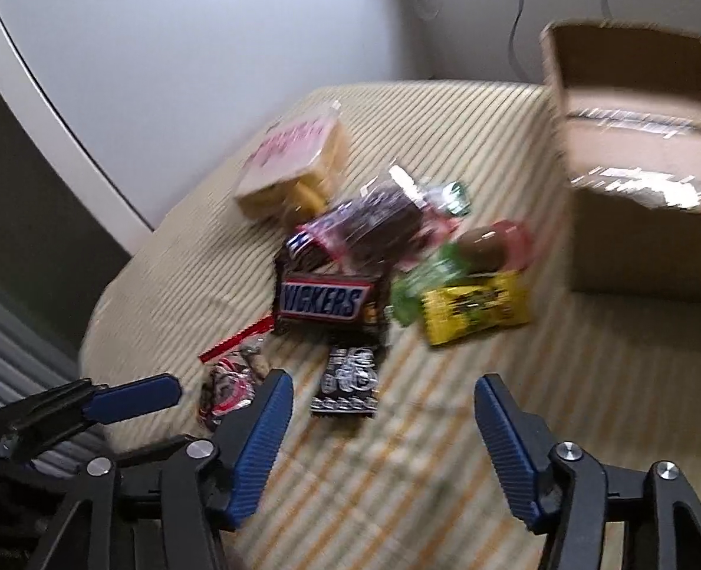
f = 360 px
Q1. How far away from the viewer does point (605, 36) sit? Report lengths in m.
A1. About 0.207 meters.

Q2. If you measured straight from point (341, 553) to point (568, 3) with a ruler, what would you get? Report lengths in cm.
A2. Best guess: 68.1 centimeters.

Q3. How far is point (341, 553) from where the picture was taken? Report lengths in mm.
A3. Point (341, 553) sits about 119 millimeters away.

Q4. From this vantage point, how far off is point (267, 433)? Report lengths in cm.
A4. Around 9.5 centimeters.

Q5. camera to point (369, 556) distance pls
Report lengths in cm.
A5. It's roughly 11.4 centimeters from the lens.

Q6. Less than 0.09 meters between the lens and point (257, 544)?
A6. No

